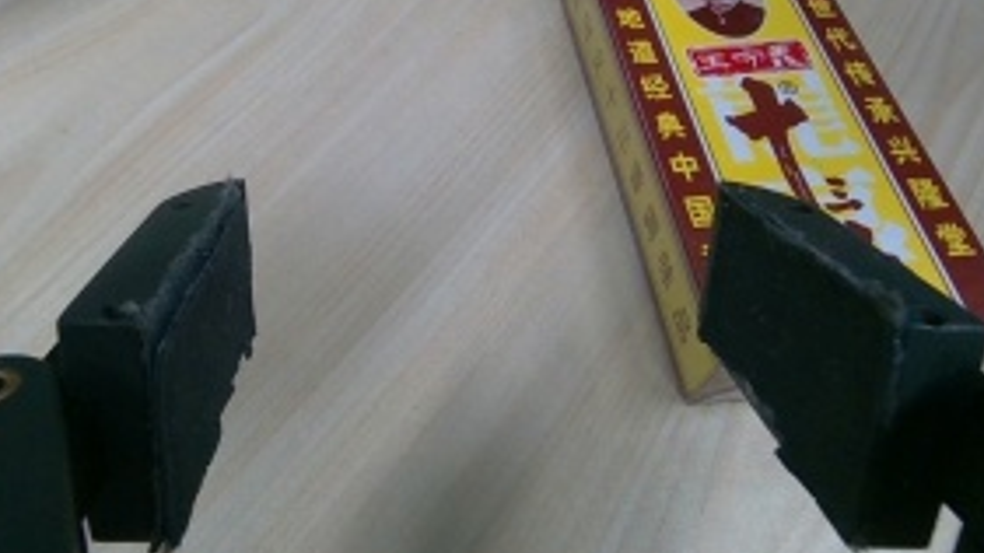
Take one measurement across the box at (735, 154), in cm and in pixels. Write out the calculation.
Physical size ≈ 6.3 cm
Opposite edges: (620, 190), (898, 105)
Size in pixels = √((898 − 620)² + (190 − 105)²) = 291 px
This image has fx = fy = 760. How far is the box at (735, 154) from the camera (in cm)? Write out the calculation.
Depth = focal length × physical size / size in pixels = 760 × 6.3 / 291 = 16.5 cm
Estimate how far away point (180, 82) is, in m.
0.197
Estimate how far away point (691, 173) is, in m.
0.154
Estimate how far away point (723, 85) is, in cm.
16.7
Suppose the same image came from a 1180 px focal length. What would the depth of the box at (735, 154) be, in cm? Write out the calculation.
Depth = focal length × physical size / size in pixels = 1180 × 6.3 / 291 = 25.5 cm
